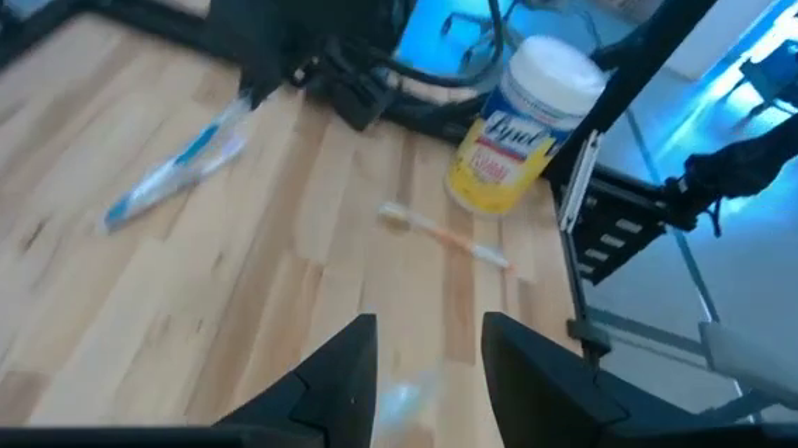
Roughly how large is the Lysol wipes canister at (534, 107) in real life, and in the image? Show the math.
Real span ~ 22.7 cm
Endpoints: (467, 209), (574, 49)
Span in pixels = sqrt((574 - 467)**2 + (209 - 49)**2) = 192 px
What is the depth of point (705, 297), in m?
2.246
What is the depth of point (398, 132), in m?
0.683
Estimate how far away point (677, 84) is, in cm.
410.2
